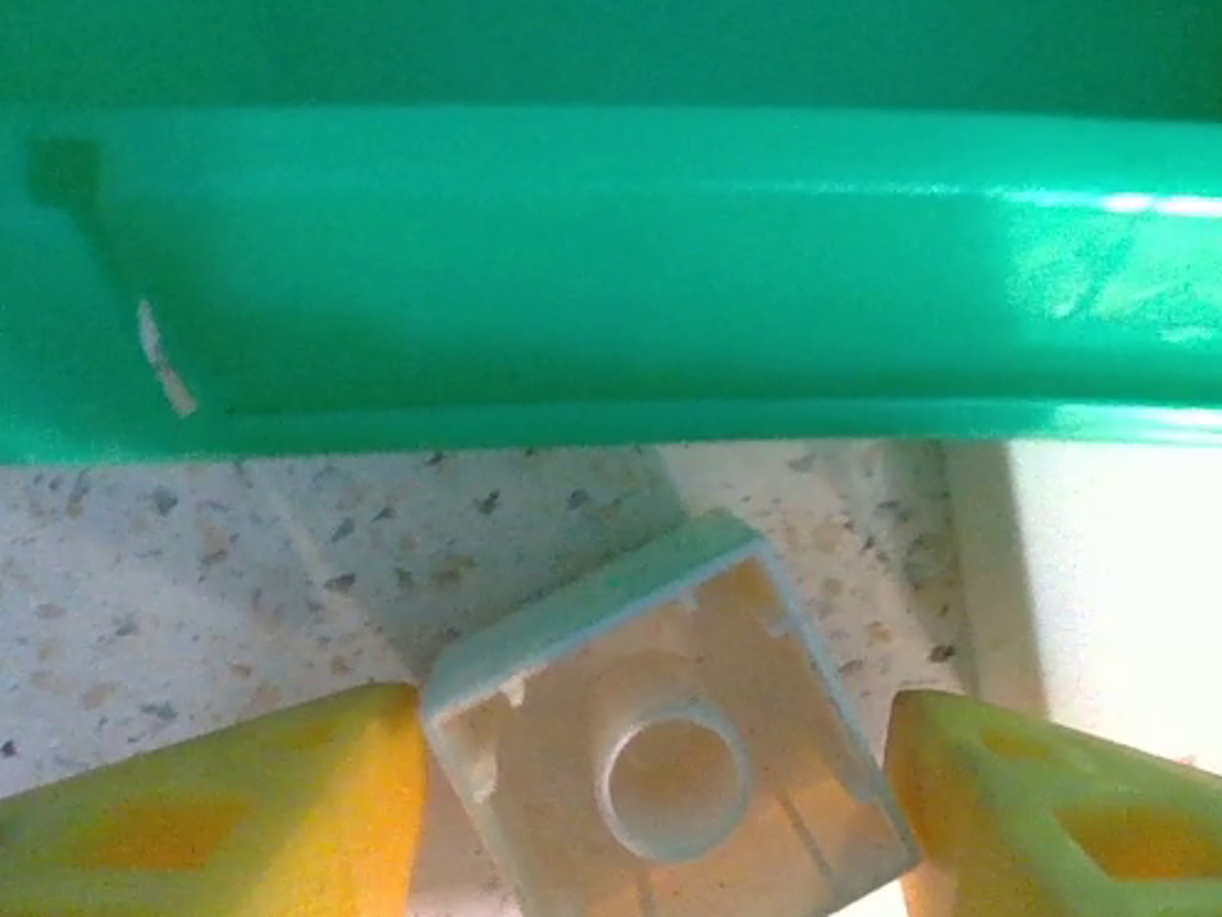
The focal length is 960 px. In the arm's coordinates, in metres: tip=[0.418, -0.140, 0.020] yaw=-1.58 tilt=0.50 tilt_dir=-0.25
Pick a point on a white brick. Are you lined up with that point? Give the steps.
White brick: pixel (678, 760)
Where the gripper would land: (653, 740)
Gap right in the picture: about 0.000 m
Gap up in the picture: about 0.003 m
Picture right, in the arm's axes = (cos(yaw), sin(yaw)) = (cos(-1.58), sin(-1.58)) = (-0.009, -1.000)
Picture up, in the arm's axes = (-sin(yaw), cos(yaw)) = (1.000, -0.009)
Move = gap right * picture right + gap up * picture up = 0.000 * (-0.009, -1.000) + 0.003 * (1.000, -0.009) = (0.003, 0.000) m
New position = tip + move = (0.418, -0.140) + (0.003, 0.000) = (0.421, -0.140) m
Length of the move = sqrt(0.003^2 + 0.000^2) = 0.003 m
Lined up (within 0.02 m)? 0.003 < 0.02, so yes
